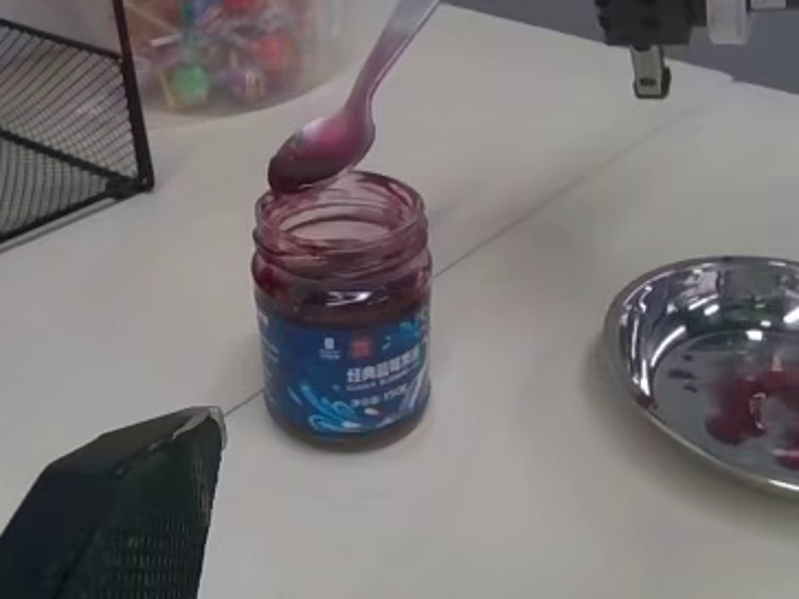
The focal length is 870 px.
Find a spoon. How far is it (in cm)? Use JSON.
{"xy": [332, 143], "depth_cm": 26.9}
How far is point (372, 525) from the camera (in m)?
0.267
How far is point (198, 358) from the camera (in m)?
0.330
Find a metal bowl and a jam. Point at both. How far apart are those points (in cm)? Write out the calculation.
Metal bowl: pixel (732, 349), depth ≈ 34.2 cm
Jam: pixel (343, 264), depth ≈ 25.6 cm
Offset in the image plane ≈ 14.4 cm
Depth offset = 34.2 − 25.6 = 8.6 cm
Distance = √(offset in the image plane² + depth offset²) = √(14.4² + 8.6²) = 16.8 cm
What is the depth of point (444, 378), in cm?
32.8
